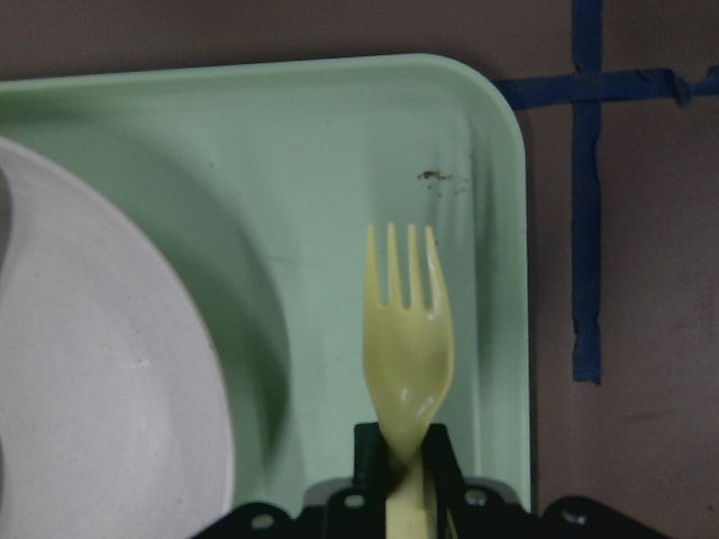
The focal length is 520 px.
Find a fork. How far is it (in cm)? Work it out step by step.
Location: (408, 337)
Edges: (366, 380), (451, 380)
Apparent size = 451 - 366 = 85 px
Actual size: about 2.4 cm
Depth = focal length * actual size / apparent size = 520 * 2.4 / 85 = 14.7 cm
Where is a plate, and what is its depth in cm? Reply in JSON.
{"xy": [116, 427], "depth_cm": 18.5}
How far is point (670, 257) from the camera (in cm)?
18.2
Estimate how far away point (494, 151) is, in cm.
17.3
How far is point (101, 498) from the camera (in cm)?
19.0
